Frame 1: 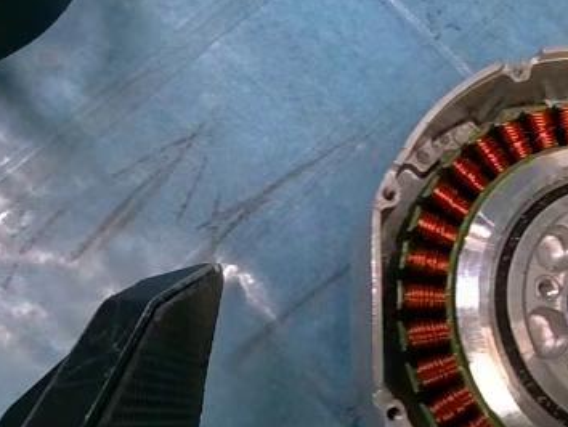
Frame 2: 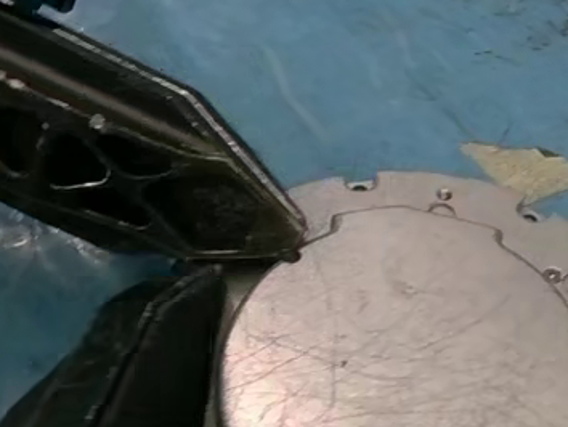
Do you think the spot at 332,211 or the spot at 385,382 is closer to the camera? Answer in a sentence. That would be the spot at 385,382.
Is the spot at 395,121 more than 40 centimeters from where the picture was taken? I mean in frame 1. no
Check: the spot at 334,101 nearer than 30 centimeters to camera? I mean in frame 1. yes
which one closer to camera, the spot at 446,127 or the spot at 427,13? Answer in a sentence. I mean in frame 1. That would be the spot at 446,127.
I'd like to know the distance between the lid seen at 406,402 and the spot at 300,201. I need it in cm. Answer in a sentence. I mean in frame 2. That's roughly 4.2 centimeters.
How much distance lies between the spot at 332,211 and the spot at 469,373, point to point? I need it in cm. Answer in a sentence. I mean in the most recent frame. The distance is about 3.8 centimeters.
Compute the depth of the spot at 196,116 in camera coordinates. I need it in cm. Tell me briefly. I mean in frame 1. Approximately 14.0 centimeters.
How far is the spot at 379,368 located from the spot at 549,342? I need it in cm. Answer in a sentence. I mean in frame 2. The distance is about 2.5 centimeters.
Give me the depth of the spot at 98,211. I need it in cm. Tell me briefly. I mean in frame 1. Estimated at 13.2 centimeters.
